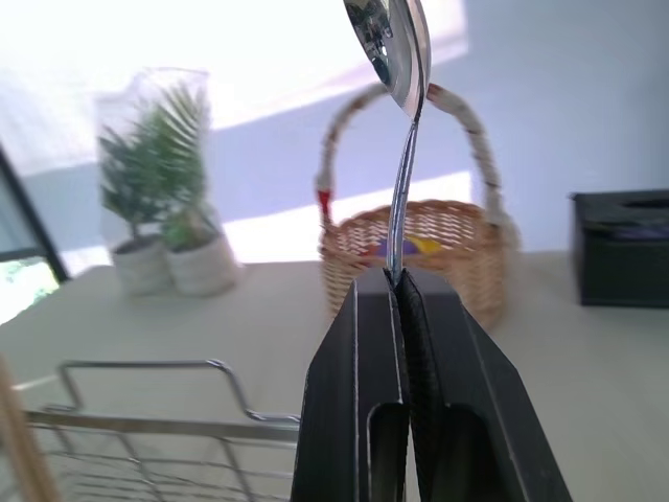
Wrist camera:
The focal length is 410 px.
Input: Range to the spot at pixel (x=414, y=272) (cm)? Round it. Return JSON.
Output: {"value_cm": 9}
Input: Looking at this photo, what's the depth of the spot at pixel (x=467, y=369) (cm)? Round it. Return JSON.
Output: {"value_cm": 6}
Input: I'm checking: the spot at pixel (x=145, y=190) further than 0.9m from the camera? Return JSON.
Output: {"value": false}
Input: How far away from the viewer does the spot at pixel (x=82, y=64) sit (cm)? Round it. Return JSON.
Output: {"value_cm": 77}
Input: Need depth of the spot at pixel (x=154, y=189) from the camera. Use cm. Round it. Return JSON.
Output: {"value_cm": 60}
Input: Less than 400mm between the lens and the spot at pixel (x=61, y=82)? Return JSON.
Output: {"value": false}
